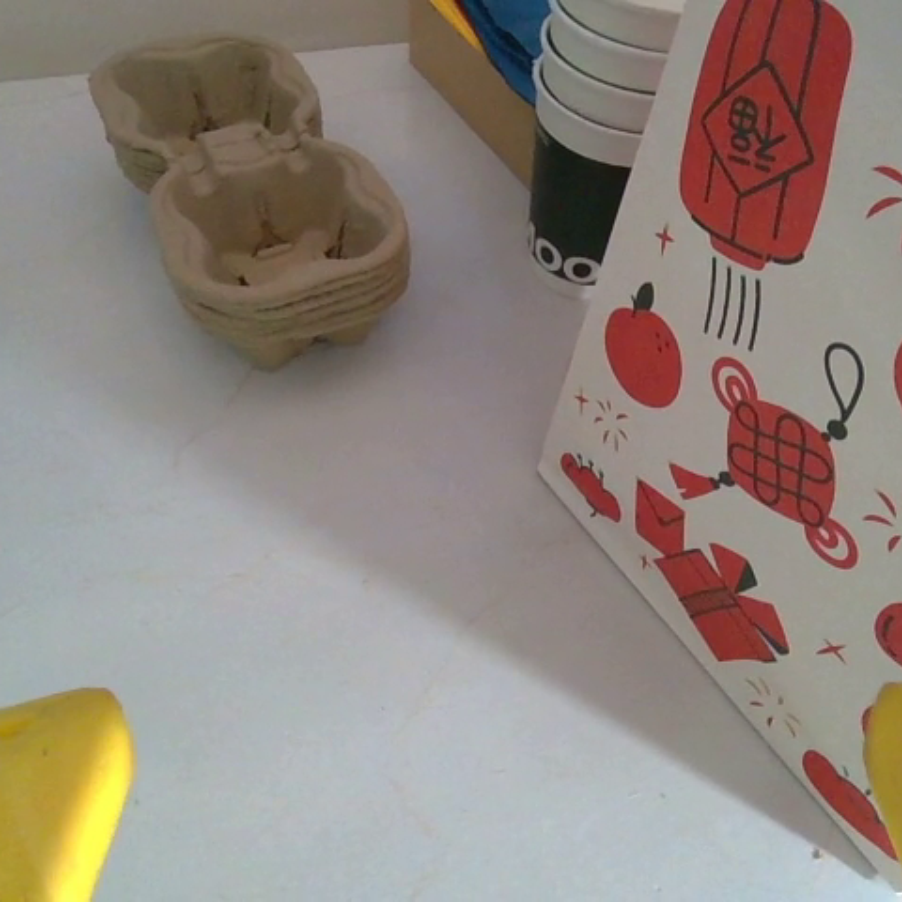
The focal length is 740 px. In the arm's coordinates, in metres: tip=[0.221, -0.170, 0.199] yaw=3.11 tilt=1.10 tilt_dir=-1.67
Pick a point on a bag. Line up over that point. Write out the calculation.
Bag: pixel (814, 436)
Going straight down, the gripper lands at: (426, 897)
Offset right in the picture ~ 0.089 m
Offset up in the picture ~ 0.089 m
Picture right, in the arm's axes = (cos(yaw), sin(yaw)) = (cos(3.11), sin(3.11)) = (-1.000, 0.032)
Picture up, in the arm's axes = (-sin(yaw), cos(yaw)) = (-0.032, -1.000)
Move = offset right * picture right + offset up * picture up = 0.089 * (-1.000, 0.032) + 0.089 * (-0.032, -1.000) = (-0.092, -0.086) m
New position = tip + move = (0.221, -0.170) + (-0.092, -0.086) = (0.129, -0.256) m
Distance to move = sqrt((-0.092)**2 + (-0.086)**2) = 0.126 m
Lined up already (within 0.02 m)? 0.126 >= 0.02, so no
